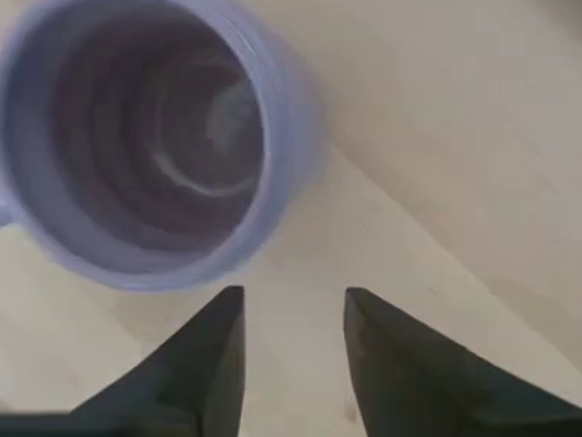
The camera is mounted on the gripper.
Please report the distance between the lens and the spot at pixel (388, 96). 20.8 cm
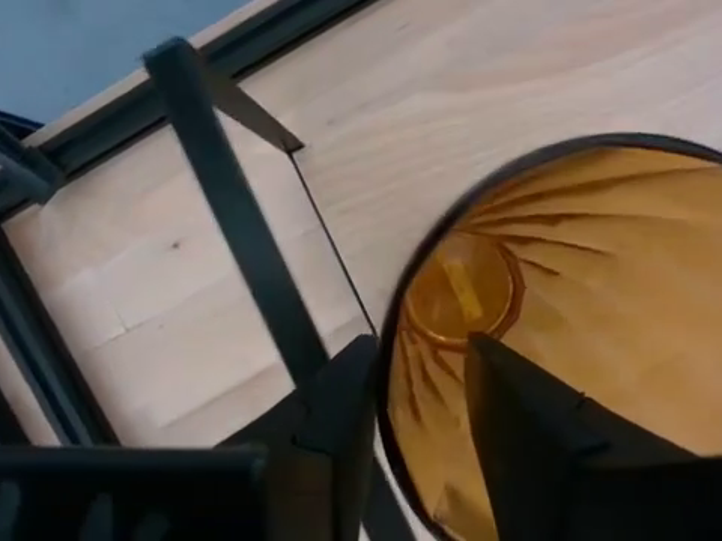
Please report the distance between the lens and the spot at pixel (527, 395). 7.3 cm
